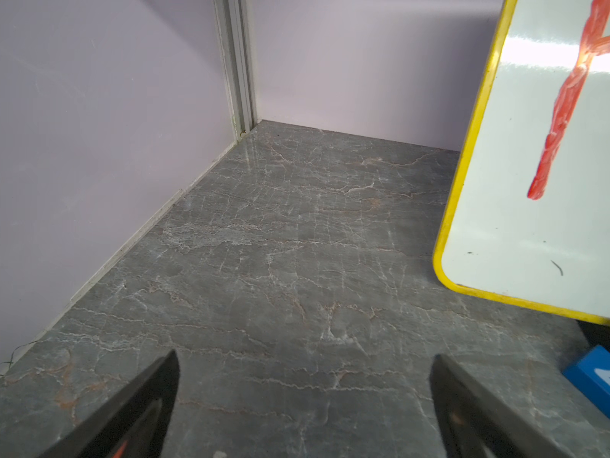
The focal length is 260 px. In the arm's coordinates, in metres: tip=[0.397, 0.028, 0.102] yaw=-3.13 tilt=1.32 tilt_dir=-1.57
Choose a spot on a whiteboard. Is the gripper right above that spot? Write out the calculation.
Whiteboard: pixel (549, 242)
Going straight down, the gripper lands at: (293, 435)
Offset right in the picture: about 0.176 m
Offset up in the picture: about 0.087 m
Picture right, in the arm's axes = (cos(yaw), sin(yaw)) = (cos(-3.13), sin(-3.13)) = (-1.000, -0.012)
Picture up, in the arm's axes = (-sin(yaw), cos(yaw)) = (0.012, -1.000)
Move = offset right * picture right + offset up * picture up = 0.176 * (-1.000, -0.012) + 0.087 * (0.012, -1.000) = (-0.175, -0.089) m
New position = tip + move = (0.397, 0.028) + (-0.175, -0.089) = (0.222, -0.061) m
Distance to move = sqrt((-0.175)^2 + (-0.089)^2) = 0.196 m
Lined up (within 0.02 m)? 0.196 >= 0.02, so no
